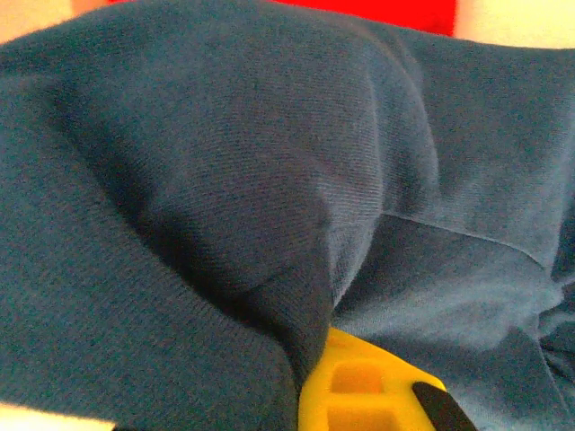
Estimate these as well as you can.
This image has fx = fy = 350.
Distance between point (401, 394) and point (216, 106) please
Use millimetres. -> 60 mm.
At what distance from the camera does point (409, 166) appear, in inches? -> 3.9 in.
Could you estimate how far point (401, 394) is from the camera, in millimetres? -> 60 mm.
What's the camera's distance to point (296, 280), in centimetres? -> 6.6 cm.
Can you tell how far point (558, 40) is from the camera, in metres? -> 0.160 m.
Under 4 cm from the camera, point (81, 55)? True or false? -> False.
